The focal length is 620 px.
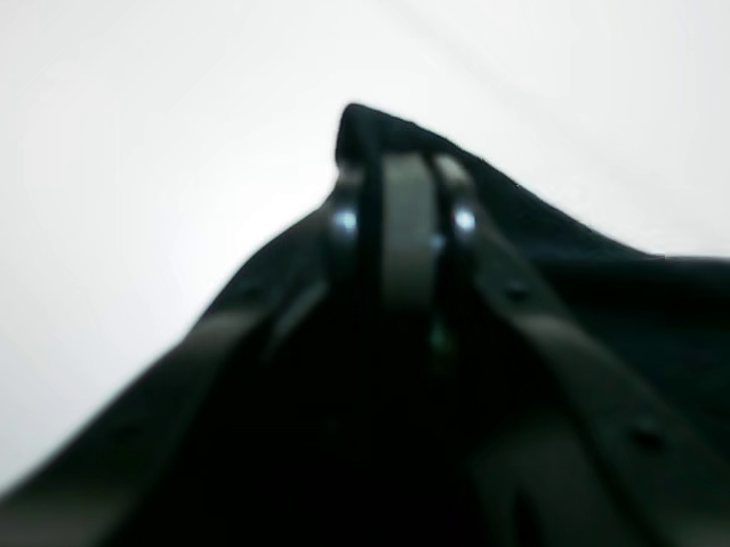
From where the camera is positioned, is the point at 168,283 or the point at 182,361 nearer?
the point at 182,361

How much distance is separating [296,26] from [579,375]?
261 millimetres

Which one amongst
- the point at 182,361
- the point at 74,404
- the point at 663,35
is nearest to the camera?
the point at 182,361

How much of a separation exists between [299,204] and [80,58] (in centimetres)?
11.9

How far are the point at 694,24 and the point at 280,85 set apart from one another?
229 millimetres

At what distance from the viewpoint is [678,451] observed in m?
0.062

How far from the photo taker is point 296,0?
29.8cm

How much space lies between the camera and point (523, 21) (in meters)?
0.310

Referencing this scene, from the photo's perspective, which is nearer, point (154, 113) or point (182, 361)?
point (182, 361)

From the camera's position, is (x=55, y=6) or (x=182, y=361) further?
(x=55, y=6)

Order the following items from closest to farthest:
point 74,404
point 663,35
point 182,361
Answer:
point 182,361 < point 74,404 < point 663,35

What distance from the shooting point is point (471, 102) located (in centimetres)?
28.4

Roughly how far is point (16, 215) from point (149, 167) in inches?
2.00

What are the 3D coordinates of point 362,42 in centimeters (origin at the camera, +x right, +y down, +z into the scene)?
(-0.1, -11.1, 29.1)

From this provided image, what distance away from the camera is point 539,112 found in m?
0.286

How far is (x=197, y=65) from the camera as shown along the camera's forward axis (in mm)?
275

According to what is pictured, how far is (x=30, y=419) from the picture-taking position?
207 mm

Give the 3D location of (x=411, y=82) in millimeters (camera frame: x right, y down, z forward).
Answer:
(22, -89, 285)

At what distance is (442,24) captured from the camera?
0.993 ft

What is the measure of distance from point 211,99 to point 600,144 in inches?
6.96

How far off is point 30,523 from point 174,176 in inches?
8.36

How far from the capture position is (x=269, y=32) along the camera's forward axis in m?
0.288

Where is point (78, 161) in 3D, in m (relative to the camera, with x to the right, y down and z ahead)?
(-0.114, -0.045, 0.248)
